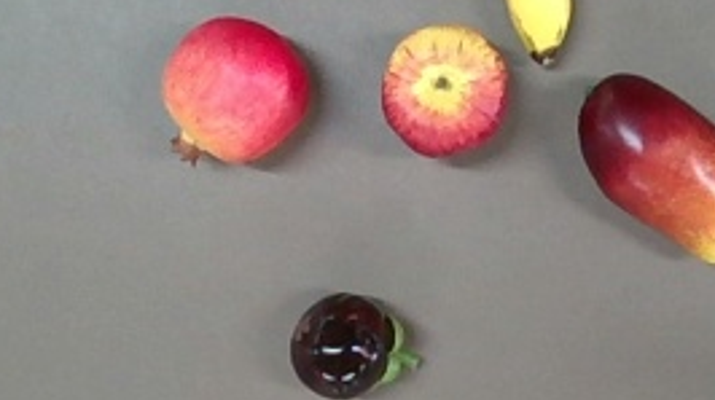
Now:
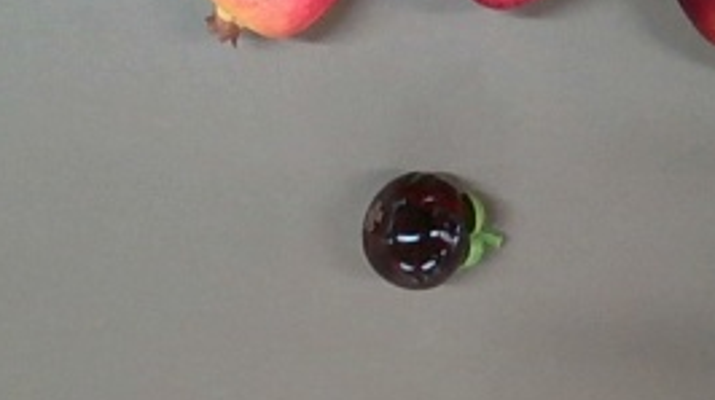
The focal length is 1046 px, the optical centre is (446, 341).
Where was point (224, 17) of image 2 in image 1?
[187, 140]
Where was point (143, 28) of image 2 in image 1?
[113, 143]
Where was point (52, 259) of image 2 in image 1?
[0, 343]
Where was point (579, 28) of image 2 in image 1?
[501, 180]
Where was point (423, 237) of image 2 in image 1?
[345, 351]
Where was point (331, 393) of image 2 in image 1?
out of view
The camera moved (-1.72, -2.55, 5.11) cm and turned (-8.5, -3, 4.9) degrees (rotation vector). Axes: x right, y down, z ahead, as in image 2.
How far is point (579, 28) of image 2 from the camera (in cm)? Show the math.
Same point in image 1: (501, 180)
Lens distortion: small
With the camera's turn undone = (501, 180) rotated by (8.5, 3, -4.9) degrees = (538, 9)
Shift in x = 538 - 579 = -41 px
Pixels from centre = 538 - 446 = 92 px
Depth = (focal length * move right - pixels from centre * move ahead) / shift = (1046 * (-1.72) - 92 * 5.11) / (-41) = (-1799.12 - 470.12) / (-41) = -2269.24 / (-41) = 55.3 cm
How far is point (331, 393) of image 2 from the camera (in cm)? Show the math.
Same point in image 1: out of view, so can't triangulate
Depth: about 62.8 cm
